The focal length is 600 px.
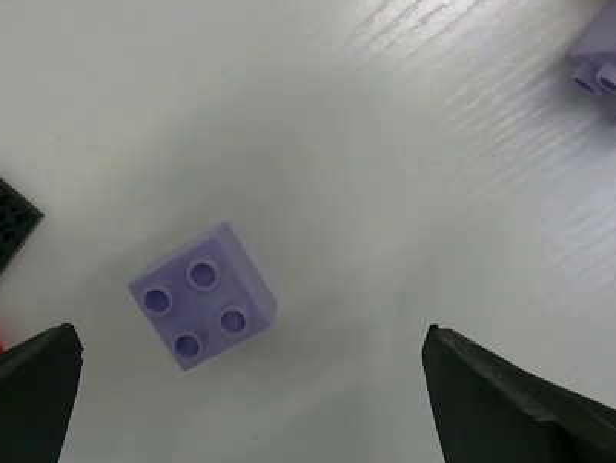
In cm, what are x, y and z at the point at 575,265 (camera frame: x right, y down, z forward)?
(8.0, 1.0, 18.3)

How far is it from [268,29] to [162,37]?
31 mm

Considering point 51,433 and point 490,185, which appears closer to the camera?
point 51,433

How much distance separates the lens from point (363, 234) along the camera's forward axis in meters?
0.184

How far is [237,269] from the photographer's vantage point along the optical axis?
17.0 centimetres

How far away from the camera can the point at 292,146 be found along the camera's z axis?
0.179m

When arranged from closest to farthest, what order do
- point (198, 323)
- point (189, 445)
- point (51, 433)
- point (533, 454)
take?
point (533, 454), point (51, 433), point (198, 323), point (189, 445)

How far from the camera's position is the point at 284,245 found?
0.186 meters

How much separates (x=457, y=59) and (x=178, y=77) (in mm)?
79

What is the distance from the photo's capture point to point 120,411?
0.663 feet

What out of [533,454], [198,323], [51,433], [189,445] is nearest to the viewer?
[533,454]

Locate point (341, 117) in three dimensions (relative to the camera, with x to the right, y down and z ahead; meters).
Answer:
(0.010, -0.032, 0.176)

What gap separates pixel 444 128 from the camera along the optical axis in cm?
17.5

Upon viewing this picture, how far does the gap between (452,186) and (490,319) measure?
43 mm

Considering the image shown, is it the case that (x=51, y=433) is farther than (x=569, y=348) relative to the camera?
No

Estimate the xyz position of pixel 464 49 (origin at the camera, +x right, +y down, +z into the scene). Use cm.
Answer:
(4.3, -5.0, 17.0)

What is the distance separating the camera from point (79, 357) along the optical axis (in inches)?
5.85

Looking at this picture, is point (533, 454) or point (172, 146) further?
point (172, 146)

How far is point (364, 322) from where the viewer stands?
190 mm

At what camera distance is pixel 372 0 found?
0.169 m

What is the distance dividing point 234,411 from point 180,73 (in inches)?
4.33

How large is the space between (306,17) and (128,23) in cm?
5.1
